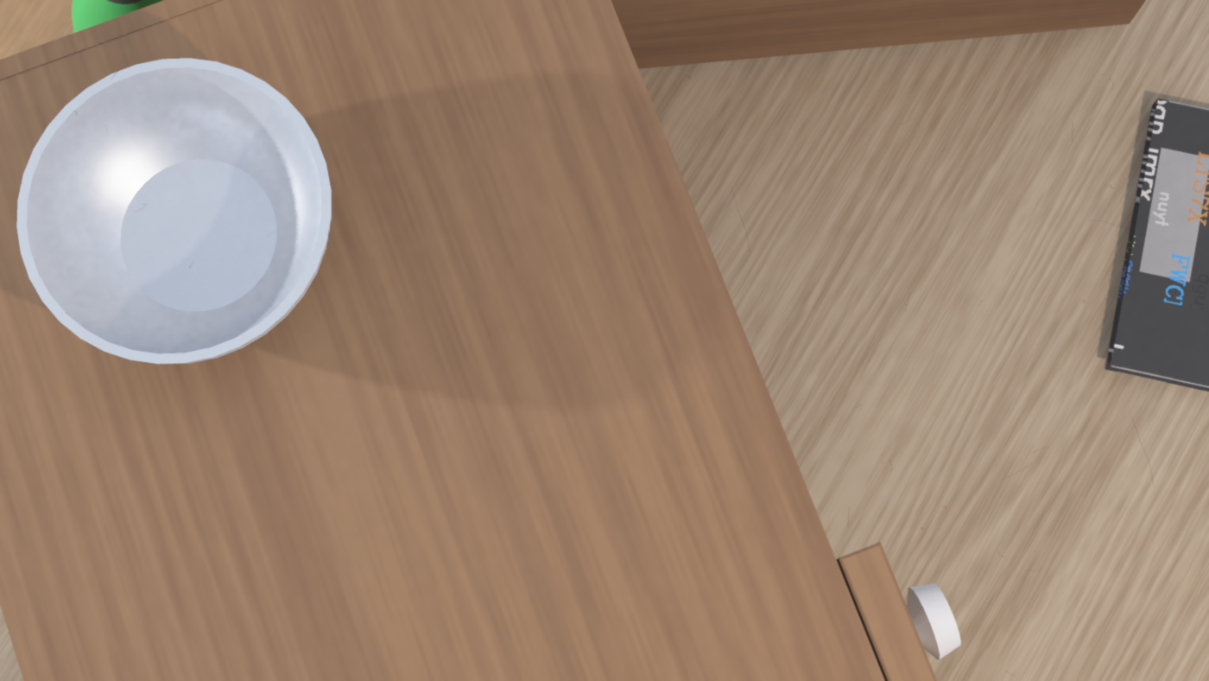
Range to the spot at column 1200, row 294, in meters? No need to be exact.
Roughly 0.79 m.
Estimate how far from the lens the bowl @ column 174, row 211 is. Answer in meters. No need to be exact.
0.59 m or so.
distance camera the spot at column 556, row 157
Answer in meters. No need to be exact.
The spot at column 556, row 157 sits about 0.60 m away.
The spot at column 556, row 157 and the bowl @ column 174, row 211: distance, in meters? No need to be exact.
Looks like 0.12 m.
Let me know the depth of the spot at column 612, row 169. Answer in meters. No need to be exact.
Maybe 0.60 m.
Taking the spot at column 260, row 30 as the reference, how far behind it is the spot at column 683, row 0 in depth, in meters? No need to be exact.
Around 0.14 m, I think.
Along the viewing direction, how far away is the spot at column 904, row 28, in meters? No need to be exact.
It's 0.80 m away.
